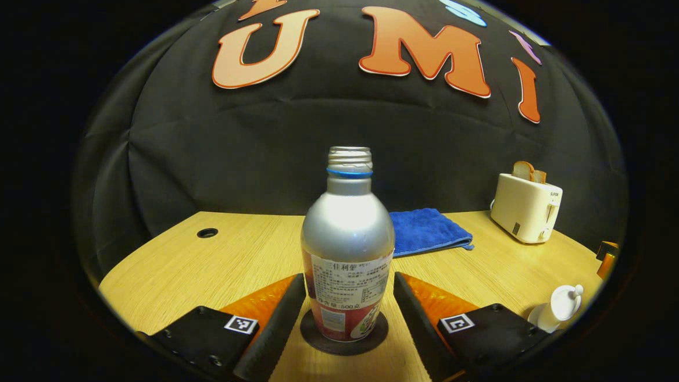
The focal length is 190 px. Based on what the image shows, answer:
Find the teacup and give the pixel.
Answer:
[557,307]

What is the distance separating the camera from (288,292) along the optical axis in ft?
0.351

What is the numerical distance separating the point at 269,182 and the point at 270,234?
0.137m

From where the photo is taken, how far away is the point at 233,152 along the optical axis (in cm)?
37.0

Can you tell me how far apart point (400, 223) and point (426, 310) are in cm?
26.3

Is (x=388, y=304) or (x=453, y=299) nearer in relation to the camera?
(x=453, y=299)

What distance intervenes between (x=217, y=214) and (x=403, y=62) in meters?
0.578

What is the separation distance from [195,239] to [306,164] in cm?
28.5

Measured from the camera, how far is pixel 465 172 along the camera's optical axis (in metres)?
0.377

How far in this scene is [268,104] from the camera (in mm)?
326

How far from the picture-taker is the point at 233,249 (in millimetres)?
255

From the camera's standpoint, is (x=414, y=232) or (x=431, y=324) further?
(x=414, y=232)

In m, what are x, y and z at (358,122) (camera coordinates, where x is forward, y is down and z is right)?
(0.327, -0.147, 0.034)

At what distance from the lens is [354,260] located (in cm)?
7.9

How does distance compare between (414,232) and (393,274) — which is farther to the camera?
(414,232)

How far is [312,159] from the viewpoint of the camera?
36.3 centimetres

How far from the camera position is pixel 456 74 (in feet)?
0.840

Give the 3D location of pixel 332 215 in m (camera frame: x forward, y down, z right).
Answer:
(0.086, 0.013, -0.003)

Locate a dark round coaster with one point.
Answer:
(325, 344)

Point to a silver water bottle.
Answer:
(348, 241)
